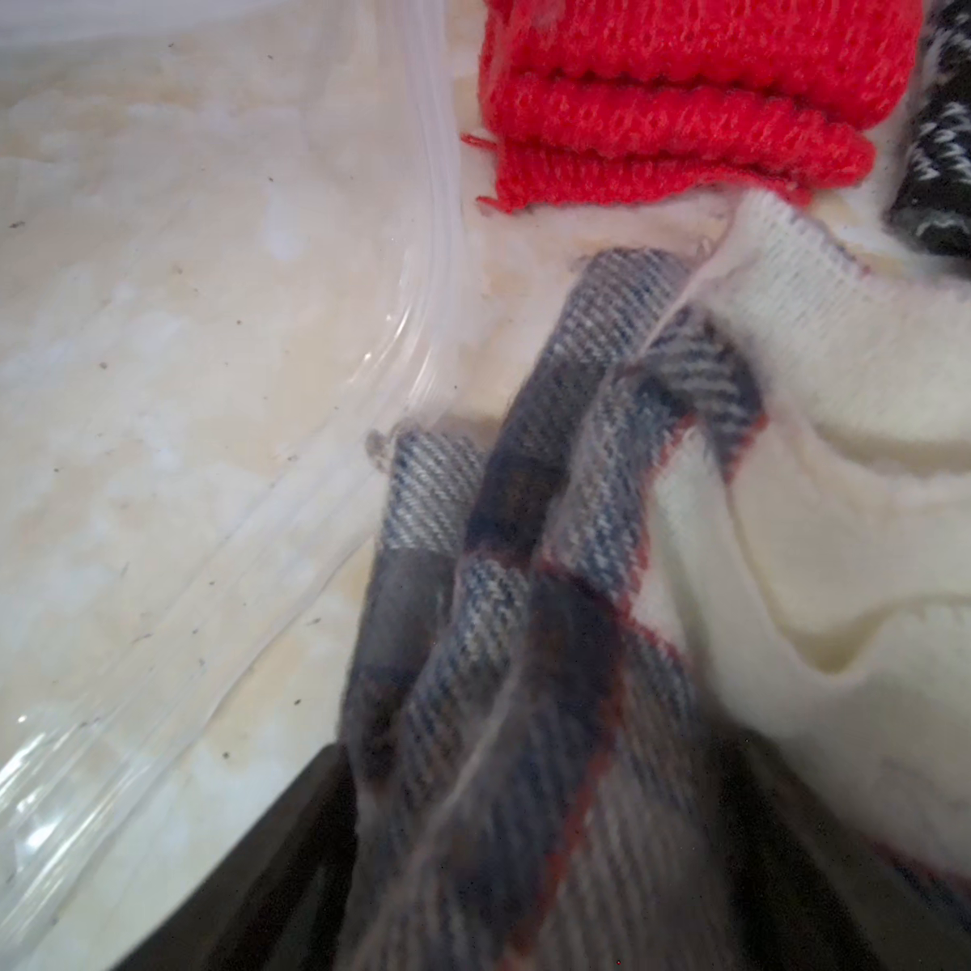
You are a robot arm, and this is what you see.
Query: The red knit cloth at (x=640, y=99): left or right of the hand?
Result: right
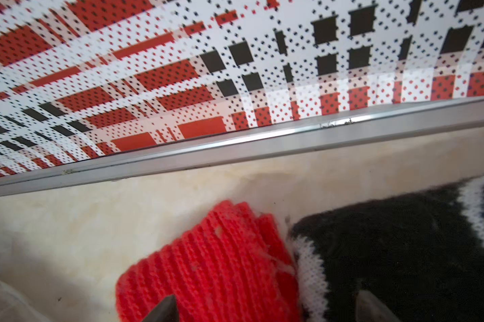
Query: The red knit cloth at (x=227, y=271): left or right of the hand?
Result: left
